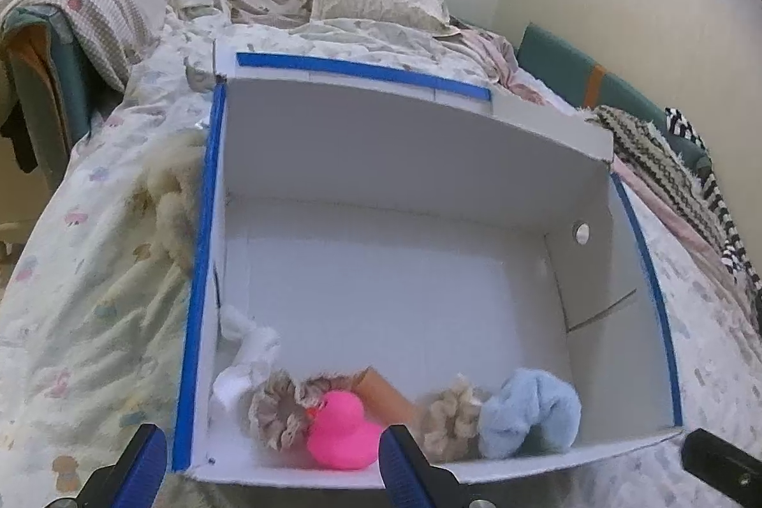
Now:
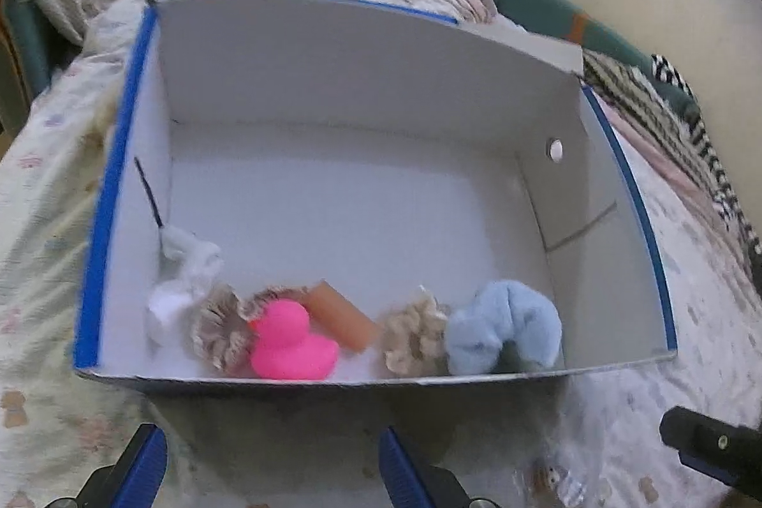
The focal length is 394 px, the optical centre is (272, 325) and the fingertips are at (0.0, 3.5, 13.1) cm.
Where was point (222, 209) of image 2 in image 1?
[276, 290]
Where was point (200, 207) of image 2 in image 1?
[256, 287]
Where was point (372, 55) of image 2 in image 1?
[423, 147]
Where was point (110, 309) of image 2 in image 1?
[198, 411]
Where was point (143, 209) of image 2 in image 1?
[212, 296]
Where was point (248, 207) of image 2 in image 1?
[301, 290]
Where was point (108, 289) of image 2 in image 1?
[197, 392]
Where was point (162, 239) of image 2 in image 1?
[221, 320]
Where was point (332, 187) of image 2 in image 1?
[378, 273]
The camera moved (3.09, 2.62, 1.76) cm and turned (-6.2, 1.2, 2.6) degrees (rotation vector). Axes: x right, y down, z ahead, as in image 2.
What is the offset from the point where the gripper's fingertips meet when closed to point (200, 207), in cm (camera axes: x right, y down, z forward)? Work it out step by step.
Match in image 1: (256, 287)
Lens distortion: small
With the camera's turn undone = (256, 287) rotated by (6.2, -1.2, -2.6) degrees = (245, 244)
Shift in x = 245 - 200 = 45 px
Pixels from centre = 245 - 272 = -27 px
Depth = (focal length · move right - pixels from centre · move ahead) / shift = (394 · 3.09 - (-27) · 1.76) / 45 = (1217.46 - (-47.52)) / 45 = 1264.98 / 45 = 28.1 cm
Right of the camera ≈ -5.4 cm
Down from the camera ≈ -8.9 cm
From the fingertips = (right, down, depth) - fingertips = (-5.4, -8.9, 28.1) - (0.0, 3.5, 13.1) = (-5.4, -12.4, 15.0) cm
Between the fingers? no
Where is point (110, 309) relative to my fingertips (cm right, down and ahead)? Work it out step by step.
Match in image 1: (198, 411)
Lens distortion: too large to triangulate
Estimated depth ≈ 14.9 cm
Right of the camera ≈ -6.5 cm
Down from the camera ≈ -0.7 cm
From the fingertips = (right, down, depth) - fingertips = (-6.5, -0.7, 14.9) - (0.0, 3.5, 13.1) = (-6.5, -4.2, 1.8) cm
Between the fingers? no
